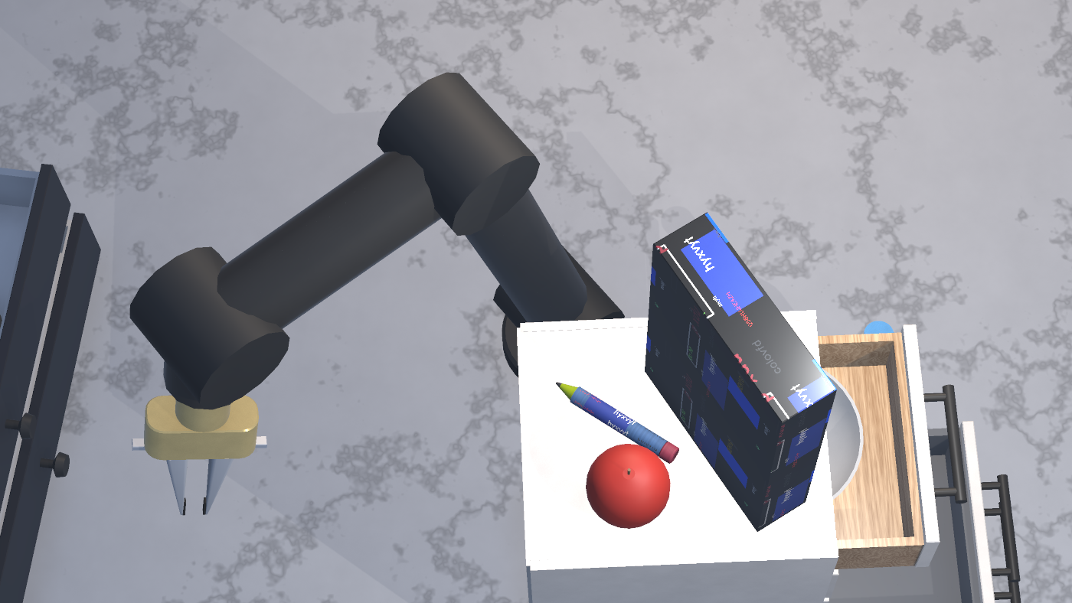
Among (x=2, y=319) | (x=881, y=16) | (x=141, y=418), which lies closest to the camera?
(x=2, y=319)

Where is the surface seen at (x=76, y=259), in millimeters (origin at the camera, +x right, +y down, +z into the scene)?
(-506, -47, 2627)

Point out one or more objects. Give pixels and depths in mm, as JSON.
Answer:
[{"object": "box", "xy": [735, 372], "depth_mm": 1900}]

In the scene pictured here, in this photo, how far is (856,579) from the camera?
247.3 cm

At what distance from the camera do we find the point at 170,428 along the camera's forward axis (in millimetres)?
2193

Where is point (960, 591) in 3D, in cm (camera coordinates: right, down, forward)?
(43.9, 30.0, 246.5)

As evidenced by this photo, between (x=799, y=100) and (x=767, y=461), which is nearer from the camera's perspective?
(x=767, y=461)

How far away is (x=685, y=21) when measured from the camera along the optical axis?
9.353 feet

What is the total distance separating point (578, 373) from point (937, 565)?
0.523m

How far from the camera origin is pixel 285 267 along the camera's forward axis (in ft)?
6.812

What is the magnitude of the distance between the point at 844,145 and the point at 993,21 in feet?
0.810

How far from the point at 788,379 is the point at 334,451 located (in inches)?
35.02

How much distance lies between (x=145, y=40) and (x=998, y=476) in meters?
1.134

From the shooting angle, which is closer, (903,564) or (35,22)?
(903,564)

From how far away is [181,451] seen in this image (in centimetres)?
221.3

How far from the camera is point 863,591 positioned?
8.097 feet

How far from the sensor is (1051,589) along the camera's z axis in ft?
8.434

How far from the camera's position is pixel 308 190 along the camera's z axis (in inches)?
109.14
